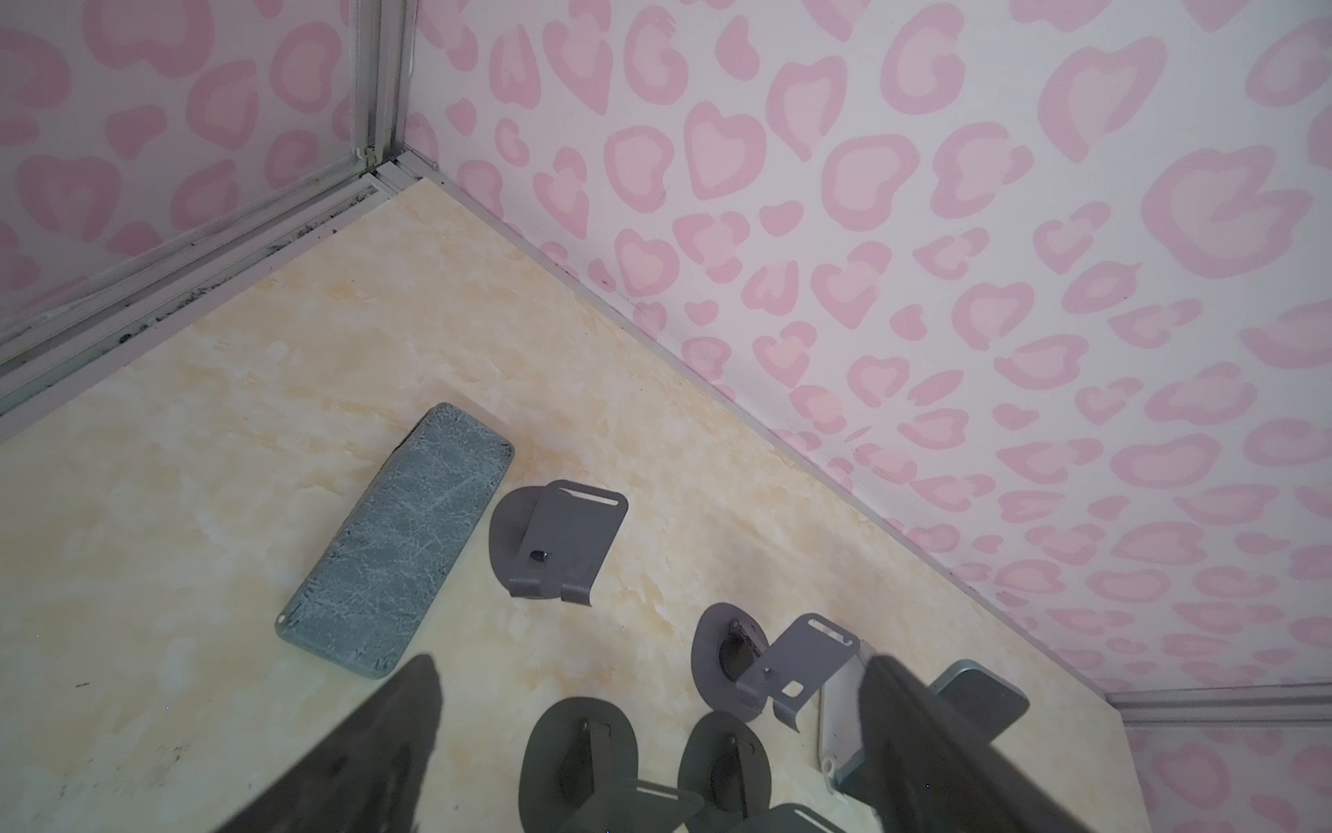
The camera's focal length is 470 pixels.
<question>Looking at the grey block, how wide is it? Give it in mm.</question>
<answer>I'd estimate 67 mm.</answer>
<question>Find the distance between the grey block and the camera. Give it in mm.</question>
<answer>The camera is 263 mm from the grey block.</answer>
